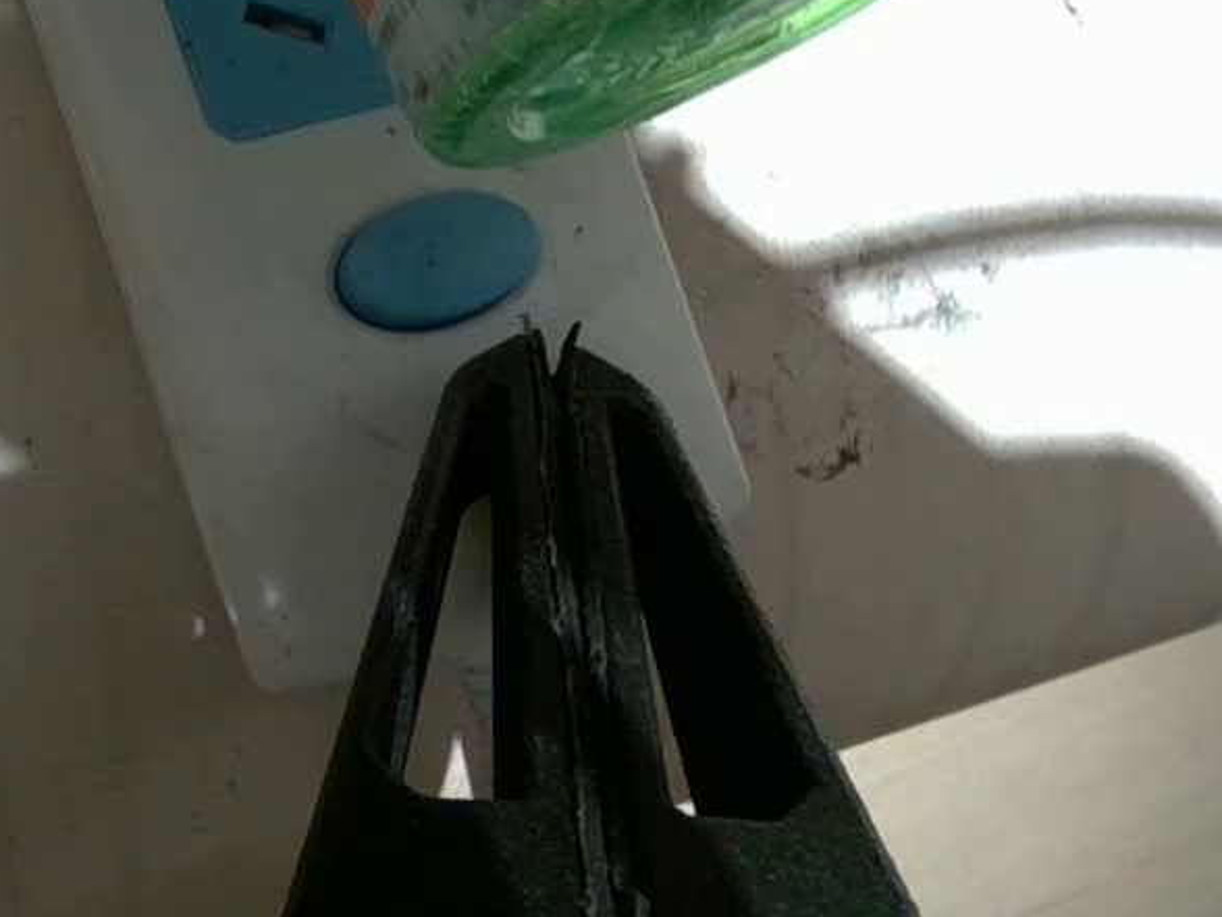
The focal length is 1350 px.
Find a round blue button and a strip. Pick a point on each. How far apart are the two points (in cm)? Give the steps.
Round blue button: at (437, 260), depth: about 14.9 cm
Strip: at (260, 358), depth: about 14.2 cm
Gap across the image: about 2.2 cm
Depth gap = 14.9 - 14.2 = 0.7 cm
Distance = sqrt(gap across the image^2 + depth gap^2) = sqrt(2.2^2 + 0.7^2) = 2.3 cm
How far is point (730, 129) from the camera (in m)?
0.177
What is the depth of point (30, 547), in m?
0.133
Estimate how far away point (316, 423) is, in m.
0.143
